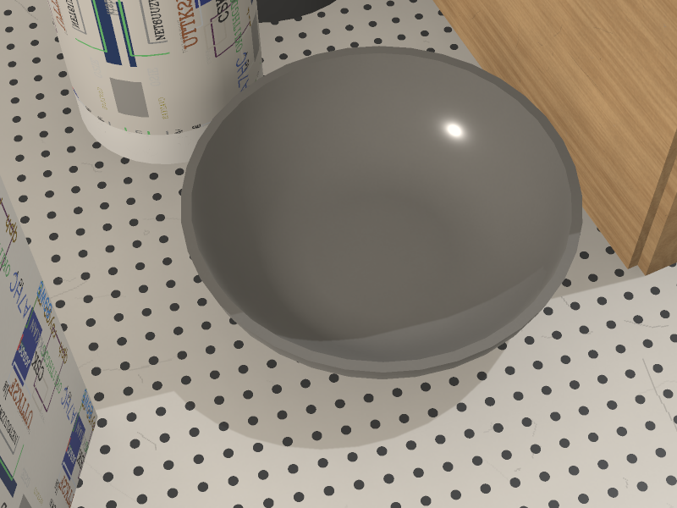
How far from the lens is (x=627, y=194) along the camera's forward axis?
0.349 metres

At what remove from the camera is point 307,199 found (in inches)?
14.87

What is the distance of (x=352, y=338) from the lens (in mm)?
349

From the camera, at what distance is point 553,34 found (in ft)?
1.165

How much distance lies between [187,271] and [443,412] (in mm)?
90

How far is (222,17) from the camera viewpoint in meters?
0.350

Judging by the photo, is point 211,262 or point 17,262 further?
point 211,262

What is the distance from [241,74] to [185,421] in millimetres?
110

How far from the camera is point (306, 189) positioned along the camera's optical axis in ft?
1.242

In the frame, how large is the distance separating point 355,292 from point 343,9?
0.120 metres

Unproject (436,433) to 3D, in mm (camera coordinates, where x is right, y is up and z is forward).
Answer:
(27, -50, 338)

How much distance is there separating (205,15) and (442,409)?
0.130 m

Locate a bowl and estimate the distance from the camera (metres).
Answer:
[381, 211], 0.375 metres

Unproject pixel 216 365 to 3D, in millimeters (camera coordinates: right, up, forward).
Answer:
(-35, -32, 350)

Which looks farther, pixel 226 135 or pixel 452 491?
pixel 226 135

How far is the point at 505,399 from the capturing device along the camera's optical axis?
1.127 ft

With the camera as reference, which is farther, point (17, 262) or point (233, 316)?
point (233, 316)

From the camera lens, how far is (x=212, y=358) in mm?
352
